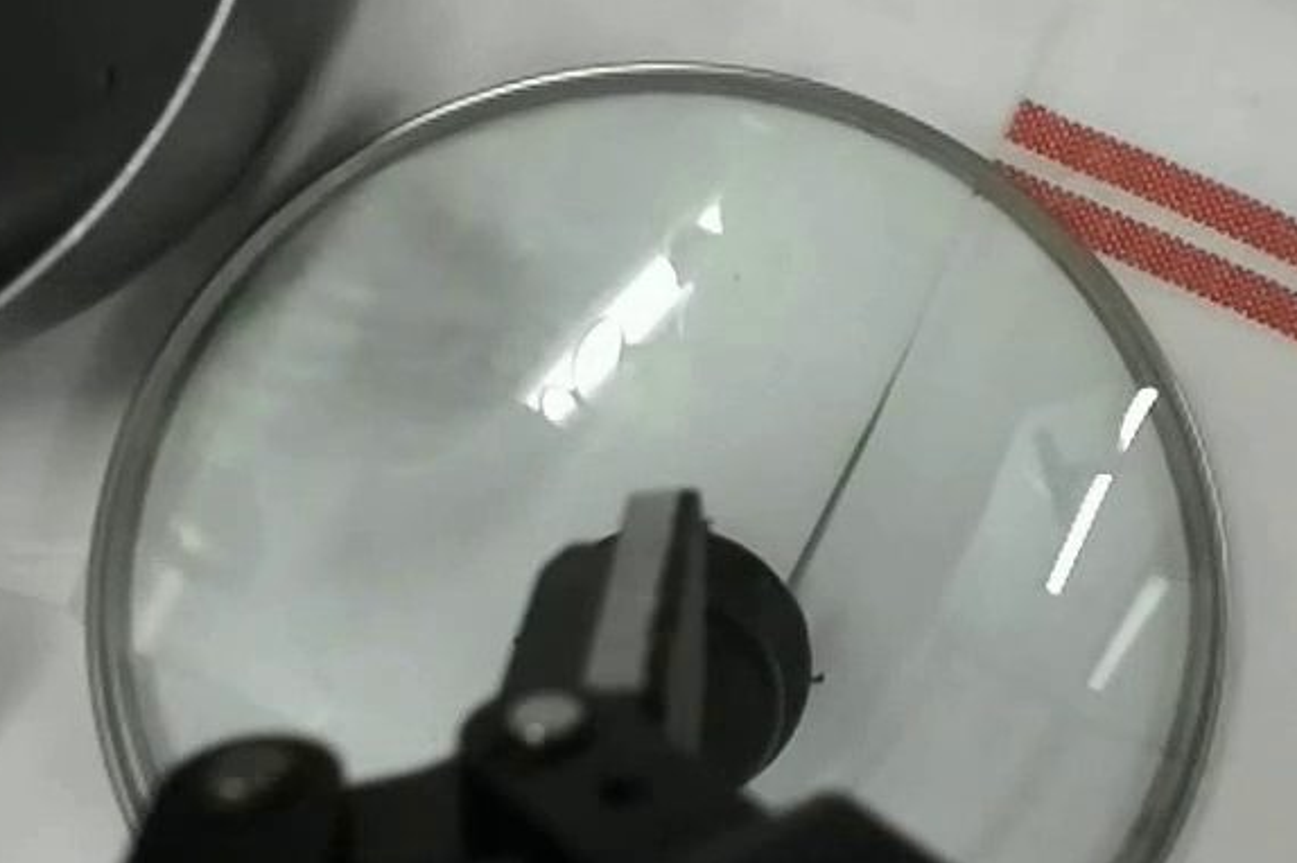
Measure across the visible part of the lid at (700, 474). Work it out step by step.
Actual span ≈ 24.2 cm
Opposite edges: (134, 405), (1217, 537)
Apparent span = √((1217 − 134)² + (537 − 405)²) = 1091 px
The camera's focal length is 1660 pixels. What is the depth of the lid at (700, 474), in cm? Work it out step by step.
Distance = focal length × actual span ÷ apparent span = 1660 × 24.2 ÷ 1091 = 36.8 cm
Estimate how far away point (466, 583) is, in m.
0.375
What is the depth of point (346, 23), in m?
0.356
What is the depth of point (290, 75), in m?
0.322
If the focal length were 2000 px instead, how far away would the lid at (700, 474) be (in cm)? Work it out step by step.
Distance = focal length × actual span ÷ apparent span = 2000 × 24.2 ÷ 1091 = 44.4 cm
